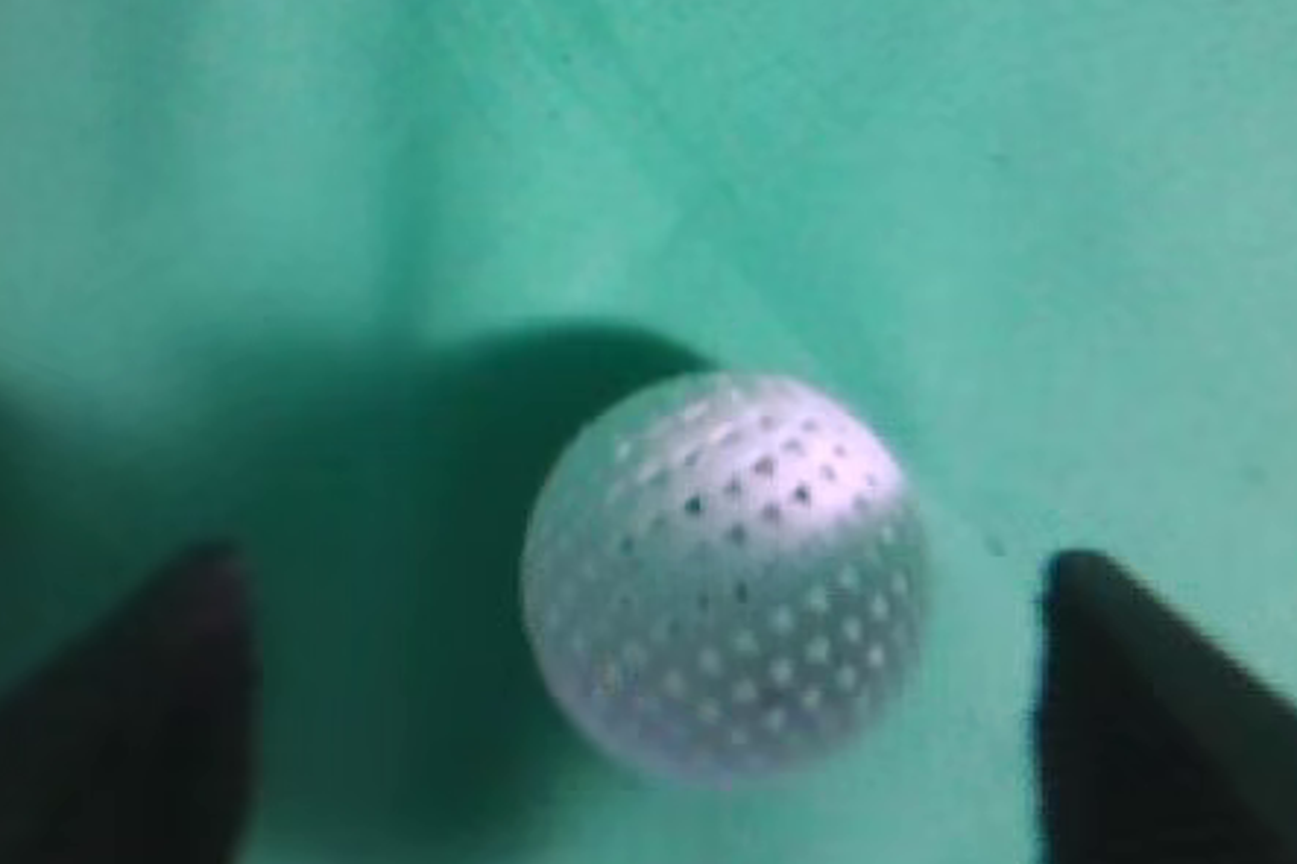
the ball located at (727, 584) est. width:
4.1 cm
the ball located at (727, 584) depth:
13.5 cm
